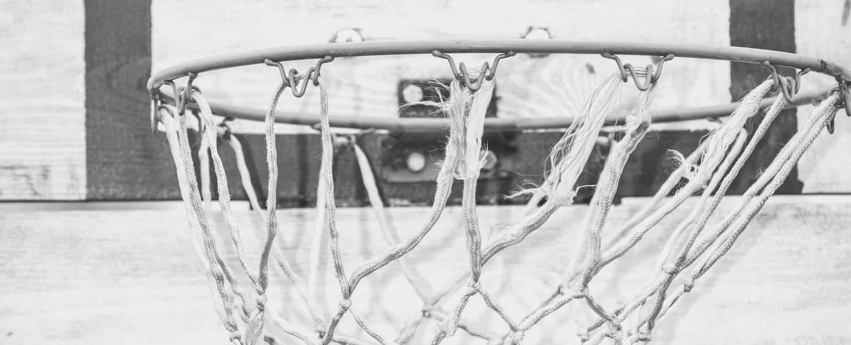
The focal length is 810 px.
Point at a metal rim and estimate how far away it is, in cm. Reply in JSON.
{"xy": [488, 124], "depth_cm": 57.5}
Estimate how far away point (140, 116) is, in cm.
57.2
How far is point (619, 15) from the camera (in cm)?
58.8
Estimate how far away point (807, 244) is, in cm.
60.2
